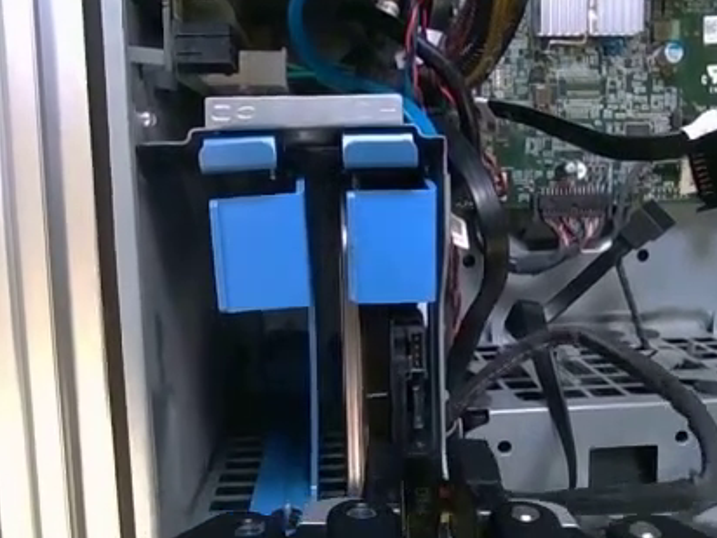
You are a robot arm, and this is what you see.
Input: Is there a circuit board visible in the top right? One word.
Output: Yes
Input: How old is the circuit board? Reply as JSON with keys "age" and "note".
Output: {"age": null, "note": "can't tell the board's age from the photo"}
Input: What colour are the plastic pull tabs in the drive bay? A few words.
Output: They're blue
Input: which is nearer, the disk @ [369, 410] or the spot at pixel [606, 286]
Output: The disk @ [369, 410] is in front.
